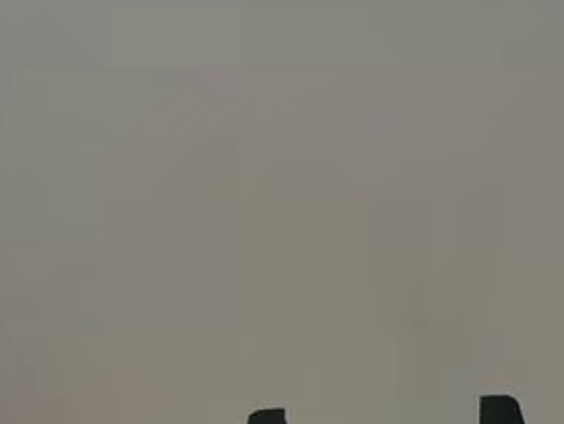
Compute the depth of the surface at x=304, y=247 in camera coordinates. Reply in plain English.

It's roughly 407 mm from the lens.

Can you measure the surface at x=69, y=29 to the surface at x=94, y=381? Reply in plain English.

I get 187 mm.

Where along the depth axis is the surface at x=420, y=381, counting from the camera? Reply in plain English.

It's 422 mm away.

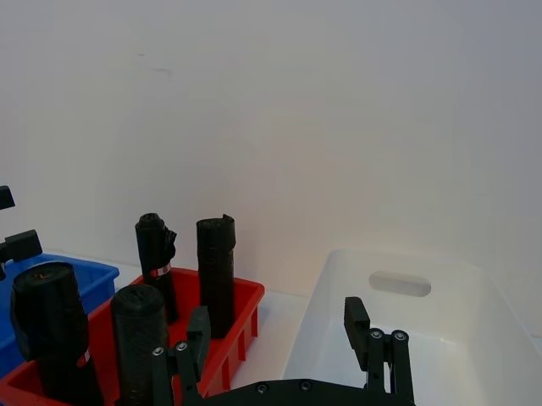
Compute the depth of the surface at x=516, y=25 in camera coordinates. Reply in plain English.

It's roughly 362 mm from the lens.

Can you measure the surface at x=443, y=71 to the surface at x=103, y=60? Reply in plain English.

I get 494 mm.

Where along the depth axis is the surface at x=326, y=172, counting from the camera? Reply in plain English.

It's 483 mm away.

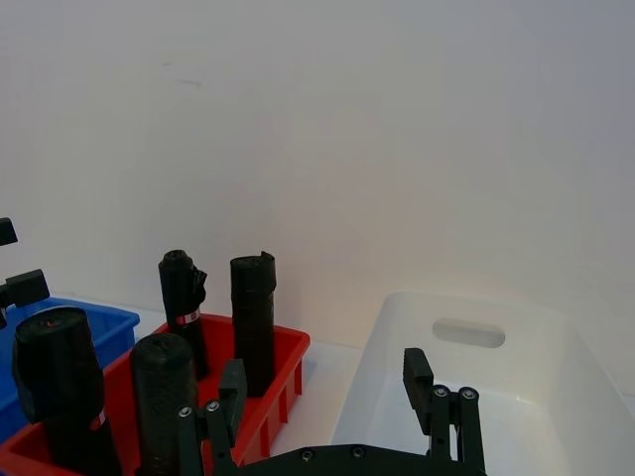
Compute the depth of the surface at x=297, y=423 in camera coordinates. Reply in plain English.

It's roughly 425 mm from the lens.

Can you measure the surface at x=427, y=84 to the surface at x=338, y=229? Reply in plain English.

I get 201 mm.

Where along the depth axis is the surface at x=31, y=171, counting from the camera? Reply in plain English.

It's 627 mm away.

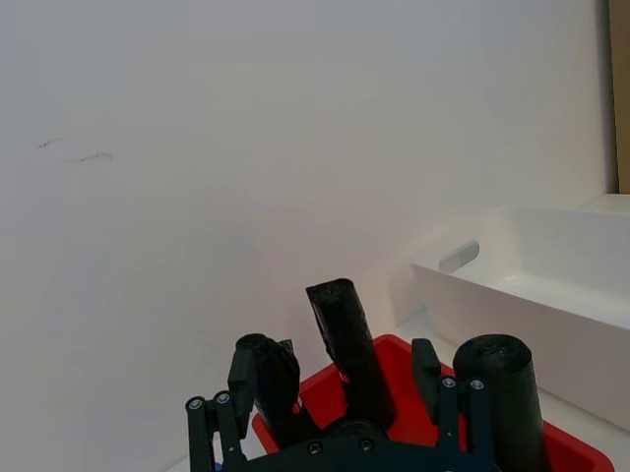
Compute the depth of the surface at x=203, y=25 in camera coordinates. Reply in plain English.

It's roughly 408 mm from the lens.

Can you measure the surface at x=91, y=44 to the surface at x=531, y=282? Reply in plain English.

I get 623 mm.

Where along the depth axis is the surface at x=573, y=198, counting from the camera? Reply in plain English.

It's 732 mm away.

